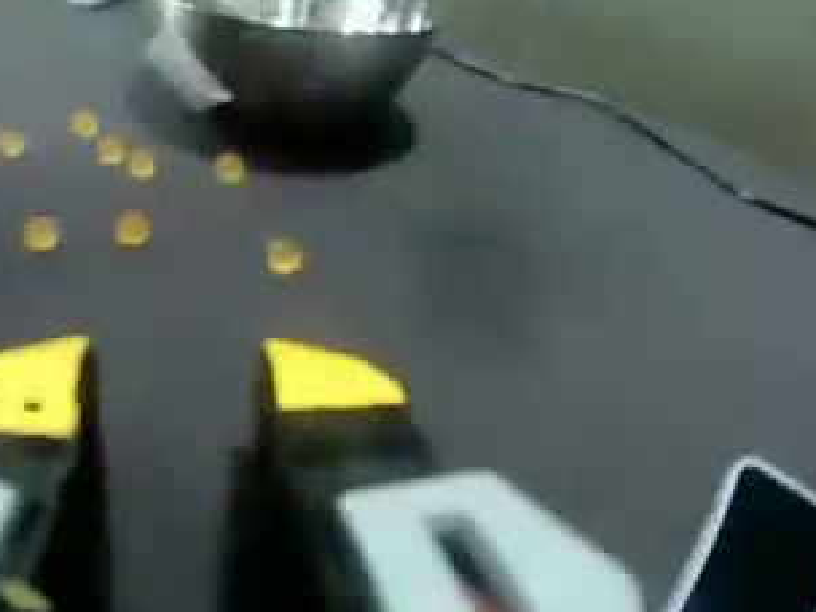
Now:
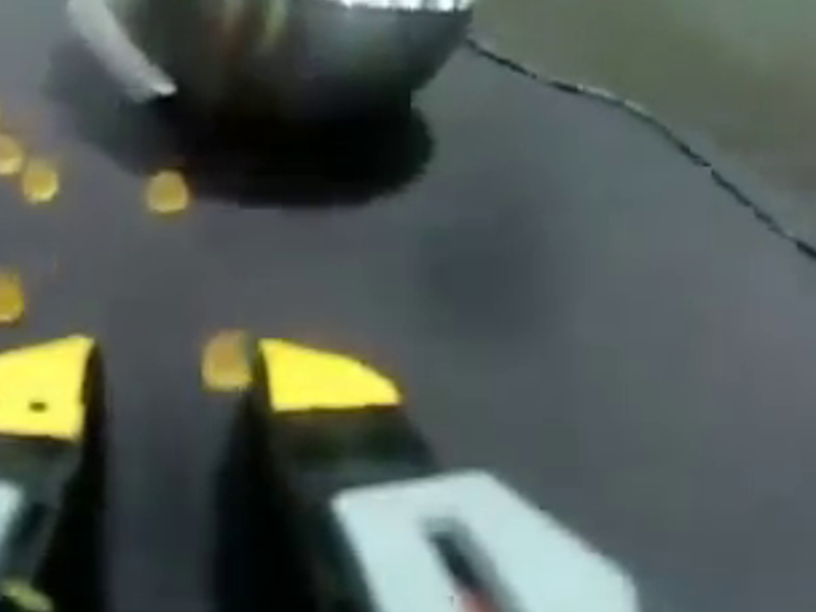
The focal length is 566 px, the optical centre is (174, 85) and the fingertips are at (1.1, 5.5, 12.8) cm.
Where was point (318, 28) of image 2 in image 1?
[323, 51]
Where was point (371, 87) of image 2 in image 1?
[358, 94]
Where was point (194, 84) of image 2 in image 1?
[244, 94]
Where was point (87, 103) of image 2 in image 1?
[159, 116]
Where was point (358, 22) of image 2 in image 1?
[351, 46]
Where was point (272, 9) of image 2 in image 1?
[294, 41]
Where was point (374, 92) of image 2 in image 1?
[360, 98]
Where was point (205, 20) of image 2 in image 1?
[249, 50]
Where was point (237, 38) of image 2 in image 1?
[271, 63]
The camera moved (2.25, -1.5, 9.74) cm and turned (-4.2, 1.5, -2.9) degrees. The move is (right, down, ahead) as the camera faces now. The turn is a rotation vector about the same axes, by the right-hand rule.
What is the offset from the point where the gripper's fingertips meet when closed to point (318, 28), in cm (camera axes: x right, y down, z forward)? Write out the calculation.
In image 1: (323, 51)
Lens distortion: small
With the camera's turn undone = (323, 51) rotated by (4.2, -1.5, 2.9) degrees = (311, 17)
Shift in y = 17 − 28 = -11 px
Pixels from centre = 17 − 85 = -68 px
Depth = (focal length × move down − pixels from centre × move ahead) ÷ shift = (566 × (-1.5) − (-68) × 9.74) ÷ (-11) = (-849 − (-662.32)) ÷ (-11) = -186.68 ÷ (-11) = 17.0 cm
Right of the camera = (x − centre x) × depth ÷ focal length = (318 − 174) × 17.0 ÷ 566 = 4.3 cm
Down from the camera = (y − centre y) × depth ÷ focal length = (28 − 85) × 17.0 ÷ 566 = -1.7 cm
Offset = (right, down, depth) − fingertips = (4.3, -1.7, 17.0) − (1.1, 5.5, 12.8) = (3.2, -7.2, 4.2) cm
If I closed now, would that point be between the fingertips? no
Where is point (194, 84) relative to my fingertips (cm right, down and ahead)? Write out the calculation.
In image 1: (244, 94)
Lens distortion: small
With the camera's turn undone = (244, 94) rotated by (4.2, -1.5, 2.9) degrees = (230, 56)
Shift in x = 230 − 194 = 36 px
Pixels from centre = 230 − 174 = 56 px
Depth = (focal length × move right − pixels from centre × move ahead) ÷ shift = (566 × 2.25 − 56 × 9.74) ÷ 36 = (1273.5 − 545.44) ÷ 36 = 728.06 ÷ 36 = 20.2 cm
Right of the camera = (x − centre x) × depth ÷ focal length = (194 − 174) × 20.2 ÷ 566 = 0.7 cm
Down from the camera = (y − centre y) × depth ÷ focal length = (84 − 85) × 20.2 ÷ 566 = 0.0 cm
Offset = (right, down, depth) − fingertips = (0.7, 0.0, 20.2) − (1.1, 5.5, 12.8) = (-0.4, -5.5, 7.4) cm
If I closed now, would that point be between the fingertips? no
